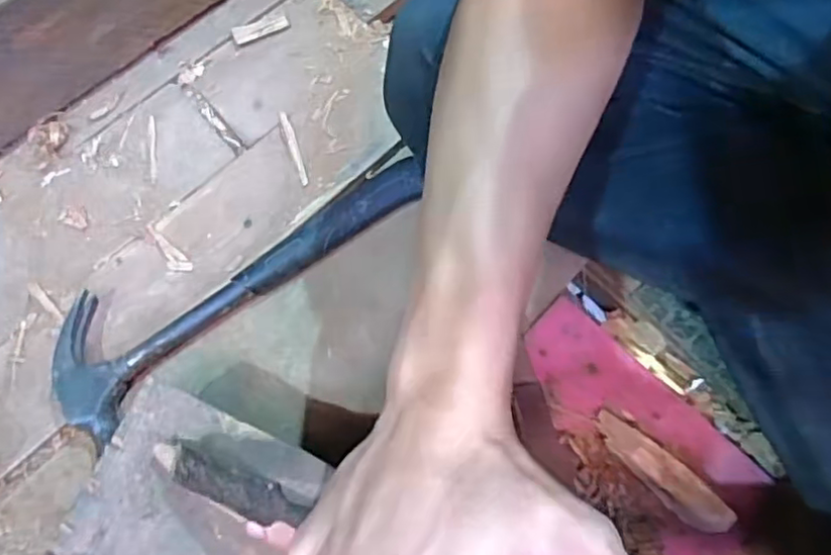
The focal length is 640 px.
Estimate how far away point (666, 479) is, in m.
0.41
